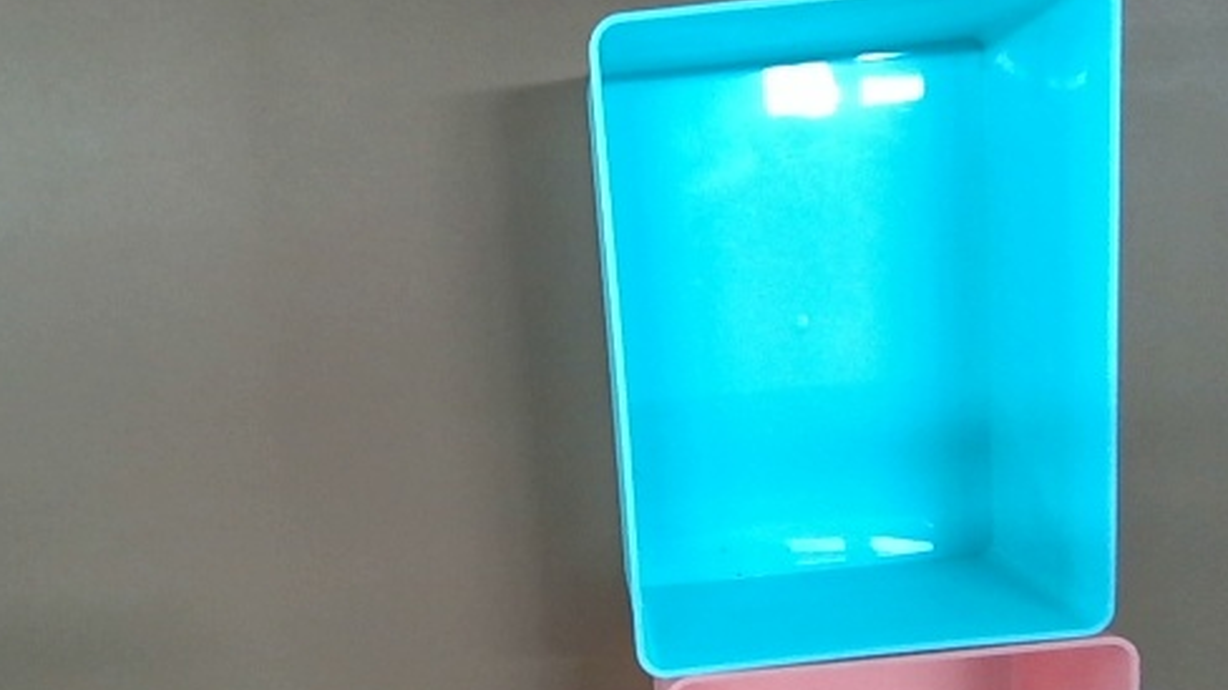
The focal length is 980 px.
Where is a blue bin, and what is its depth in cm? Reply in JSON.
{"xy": [859, 187], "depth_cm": 54.8}
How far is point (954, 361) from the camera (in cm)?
56.4
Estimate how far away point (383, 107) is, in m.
0.54
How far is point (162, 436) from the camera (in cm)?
57.0
